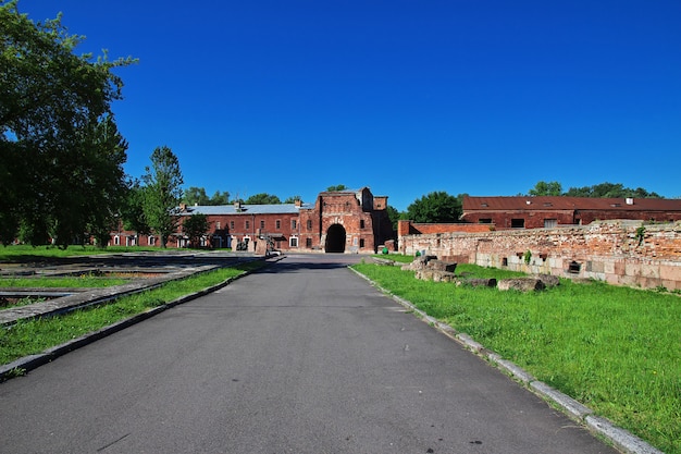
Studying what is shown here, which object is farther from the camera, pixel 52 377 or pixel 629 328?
pixel 629 328

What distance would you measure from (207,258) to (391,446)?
35490 mm

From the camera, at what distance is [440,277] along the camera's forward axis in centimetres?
1664

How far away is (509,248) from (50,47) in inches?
1085

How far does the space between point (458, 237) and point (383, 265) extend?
552 cm

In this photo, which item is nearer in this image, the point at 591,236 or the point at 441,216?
the point at 591,236

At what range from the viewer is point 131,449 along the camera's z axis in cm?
352

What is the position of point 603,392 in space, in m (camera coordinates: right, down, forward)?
(2.72, 1.71, 4.48)

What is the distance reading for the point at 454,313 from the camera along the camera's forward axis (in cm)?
963

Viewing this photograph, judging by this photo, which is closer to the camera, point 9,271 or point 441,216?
point 9,271

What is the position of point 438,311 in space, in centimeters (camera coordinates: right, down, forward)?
(223, 192, 980)

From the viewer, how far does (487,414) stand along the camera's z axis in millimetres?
4352

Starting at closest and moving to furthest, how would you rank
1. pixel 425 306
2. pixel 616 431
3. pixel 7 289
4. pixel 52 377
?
1. pixel 616 431
2. pixel 52 377
3. pixel 425 306
4. pixel 7 289

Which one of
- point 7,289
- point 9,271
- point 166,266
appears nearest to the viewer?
point 7,289

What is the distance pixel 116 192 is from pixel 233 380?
26.1m

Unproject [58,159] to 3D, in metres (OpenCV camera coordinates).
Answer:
(-16.67, -3.98, 25.56)

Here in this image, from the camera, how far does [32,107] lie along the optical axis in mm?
24328

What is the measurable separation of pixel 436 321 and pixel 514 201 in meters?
55.9

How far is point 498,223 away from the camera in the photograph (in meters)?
58.3

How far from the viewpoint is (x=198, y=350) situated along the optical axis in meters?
6.81

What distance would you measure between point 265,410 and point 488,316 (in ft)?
19.0

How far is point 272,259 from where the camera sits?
4094 centimetres

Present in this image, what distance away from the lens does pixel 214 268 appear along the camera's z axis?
23.3 meters
